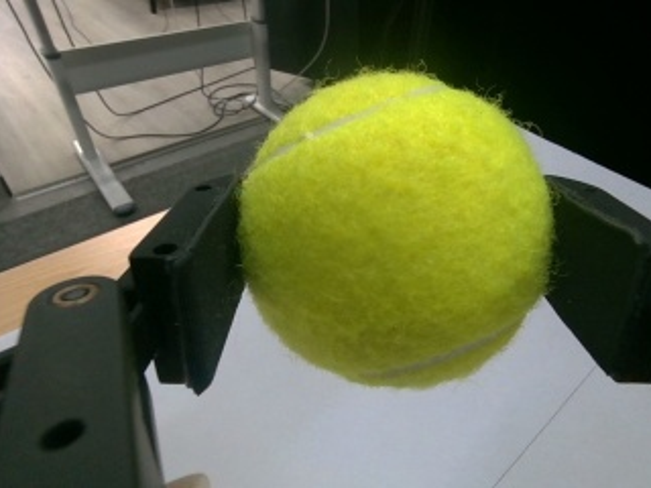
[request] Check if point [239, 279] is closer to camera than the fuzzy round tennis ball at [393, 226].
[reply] no
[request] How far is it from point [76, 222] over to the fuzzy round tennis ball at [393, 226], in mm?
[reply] 1636mm
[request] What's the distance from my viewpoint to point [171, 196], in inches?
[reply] 63.8in
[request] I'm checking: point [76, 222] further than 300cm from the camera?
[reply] no
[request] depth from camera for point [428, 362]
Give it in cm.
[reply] 9.0cm
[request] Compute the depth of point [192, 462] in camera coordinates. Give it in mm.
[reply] 272mm
